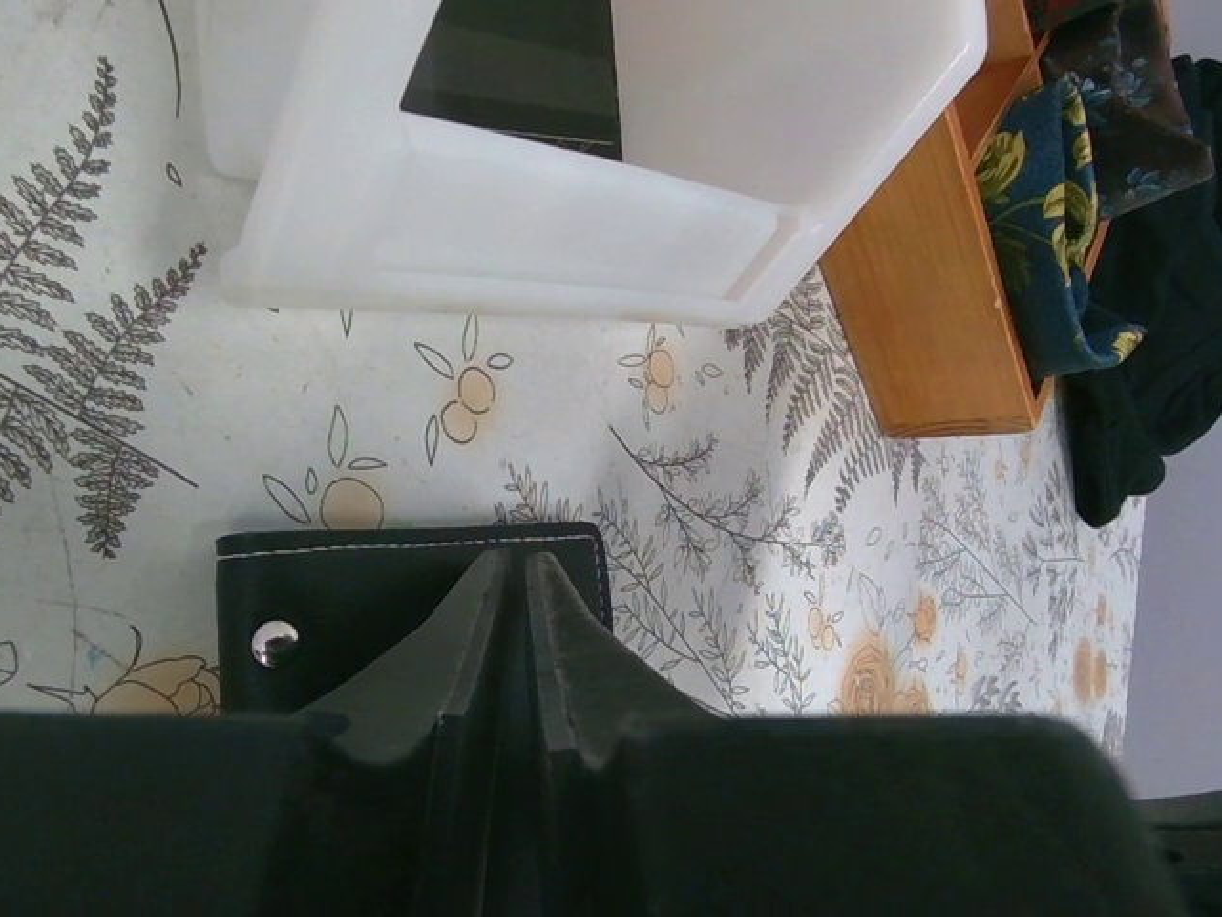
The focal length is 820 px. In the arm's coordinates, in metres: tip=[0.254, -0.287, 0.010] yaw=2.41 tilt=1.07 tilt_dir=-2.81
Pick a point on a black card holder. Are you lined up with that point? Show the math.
Black card holder: pixel (352, 583)
Spot straight below the gripper: (461, 562)
Offset right in the image ~ -0.028 m
Offset up in the image ~ -0.001 m
Image right, in the arm's axes = (cos(yaw), sin(yaw)) = (cos(2.41), sin(2.41)) = (-0.744, 0.668)
Image up, in the arm's axes = (-sin(yaw), cos(yaw)) = (-0.668, -0.744)
Move = offset right * image right + offset up * image up = -0.028 * (-0.744, 0.668) + (-0.001) * (-0.668, -0.744) = (0.021, -0.018) m
New position = tip + move = (0.254, -0.287) + (0.021, -0.018) = (0.275, -0.305) m
Length of the move = sqrt(0.021**2 + (-0.018)**2) = 0.028 m
Lined up (within 0.02 m)? 0.028 >= 0.02, so no
